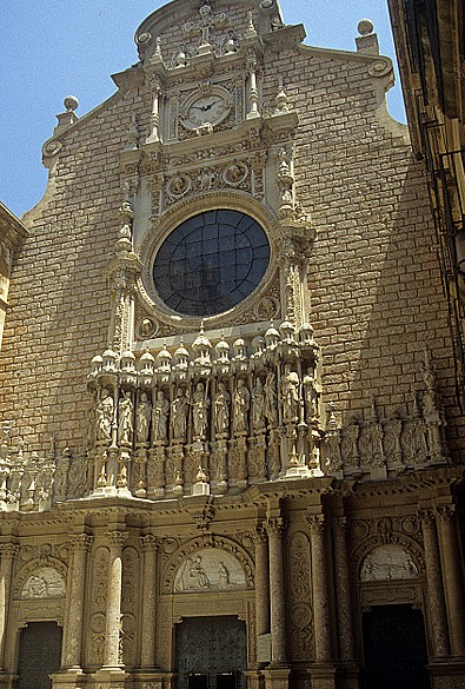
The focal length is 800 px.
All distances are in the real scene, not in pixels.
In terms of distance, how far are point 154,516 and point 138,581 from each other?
137 centimetres

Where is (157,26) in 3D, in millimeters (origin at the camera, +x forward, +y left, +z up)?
(23165, 2180, 9195)

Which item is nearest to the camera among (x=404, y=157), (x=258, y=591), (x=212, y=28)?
(x=258, y=591)

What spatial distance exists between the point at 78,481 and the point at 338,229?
327 inches

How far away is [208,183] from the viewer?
2037 centimetres

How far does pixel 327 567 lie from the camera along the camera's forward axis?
15391 mm

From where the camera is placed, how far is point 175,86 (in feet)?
72.1

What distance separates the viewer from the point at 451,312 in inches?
523

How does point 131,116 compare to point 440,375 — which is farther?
point 131,116

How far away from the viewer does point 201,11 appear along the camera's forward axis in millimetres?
22457

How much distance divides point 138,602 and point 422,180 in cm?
1113

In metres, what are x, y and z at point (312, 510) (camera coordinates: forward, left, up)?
(15.67, -1.56, -3.24)

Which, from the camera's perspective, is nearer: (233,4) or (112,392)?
(112,392)

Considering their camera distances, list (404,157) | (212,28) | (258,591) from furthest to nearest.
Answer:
(212,28) → (404,157) → (258,591)

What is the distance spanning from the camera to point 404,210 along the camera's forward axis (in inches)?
712

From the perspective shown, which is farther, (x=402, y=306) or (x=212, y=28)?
(x=212, y=28)

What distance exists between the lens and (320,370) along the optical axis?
57.2 ft

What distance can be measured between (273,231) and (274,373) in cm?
380

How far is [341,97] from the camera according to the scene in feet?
65.7

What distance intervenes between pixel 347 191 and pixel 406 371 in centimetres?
483

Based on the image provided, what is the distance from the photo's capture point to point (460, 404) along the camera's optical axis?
15433 mm

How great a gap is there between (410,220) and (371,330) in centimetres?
271

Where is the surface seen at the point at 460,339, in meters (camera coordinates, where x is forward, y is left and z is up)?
(11.25, -3.20, 0.07)
